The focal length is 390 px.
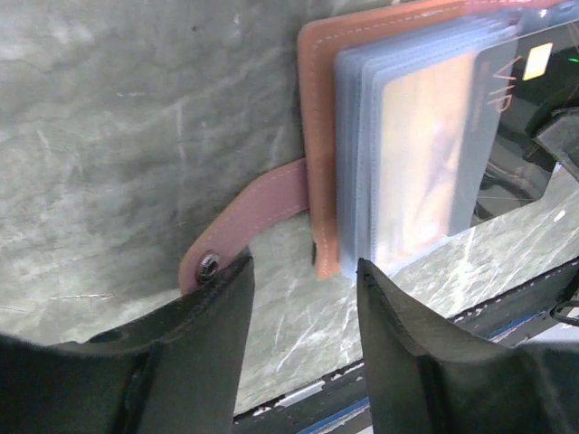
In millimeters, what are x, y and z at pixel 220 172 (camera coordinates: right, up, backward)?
(-21, 14, -123)

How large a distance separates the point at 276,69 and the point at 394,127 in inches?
1.53

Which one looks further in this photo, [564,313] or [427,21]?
[564,313]

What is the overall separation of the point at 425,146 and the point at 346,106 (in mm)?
32

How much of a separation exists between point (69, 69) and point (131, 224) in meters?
0.047

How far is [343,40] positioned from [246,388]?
18.1 centimetres

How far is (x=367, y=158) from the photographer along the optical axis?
4.75 inches

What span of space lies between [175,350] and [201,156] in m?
0.062

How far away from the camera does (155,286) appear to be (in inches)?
5.54

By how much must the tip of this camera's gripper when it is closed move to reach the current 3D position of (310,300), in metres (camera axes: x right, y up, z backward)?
(0.005, -0.022, -0.039)

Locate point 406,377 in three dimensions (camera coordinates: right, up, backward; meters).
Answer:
(0.020, -0.027, -0.064)

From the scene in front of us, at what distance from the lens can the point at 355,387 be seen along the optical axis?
0.912 ft

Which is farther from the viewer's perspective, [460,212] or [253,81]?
[460,212]

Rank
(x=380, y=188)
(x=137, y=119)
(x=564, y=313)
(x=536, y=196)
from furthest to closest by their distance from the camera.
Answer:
1. (x=564, y=313)
2. (x=536, y=196)
3. (x=380, y=188)
4. (x=137, y=119)

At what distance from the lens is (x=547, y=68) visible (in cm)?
12.6

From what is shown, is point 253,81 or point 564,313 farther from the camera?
point 564,313

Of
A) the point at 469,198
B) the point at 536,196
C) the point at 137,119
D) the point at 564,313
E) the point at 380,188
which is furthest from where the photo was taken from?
the point at 564,313

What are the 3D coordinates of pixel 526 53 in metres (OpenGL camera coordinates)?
(0.076, 0.052, -0.119)

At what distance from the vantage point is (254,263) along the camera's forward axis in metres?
0.154

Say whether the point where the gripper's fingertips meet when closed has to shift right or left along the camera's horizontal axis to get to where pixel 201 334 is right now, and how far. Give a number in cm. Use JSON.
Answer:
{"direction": "left", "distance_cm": 2.5}

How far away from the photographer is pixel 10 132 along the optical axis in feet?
0.308

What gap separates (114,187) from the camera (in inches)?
4.41

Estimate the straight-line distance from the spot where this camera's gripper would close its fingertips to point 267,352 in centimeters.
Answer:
7.2

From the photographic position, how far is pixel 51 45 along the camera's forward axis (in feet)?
0.285

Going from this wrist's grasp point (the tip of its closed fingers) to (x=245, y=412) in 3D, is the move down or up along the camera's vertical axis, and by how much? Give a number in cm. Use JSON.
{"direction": "down", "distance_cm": 9.7}

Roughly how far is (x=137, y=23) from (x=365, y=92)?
5.8 cm

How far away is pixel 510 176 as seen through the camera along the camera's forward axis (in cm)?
15.8
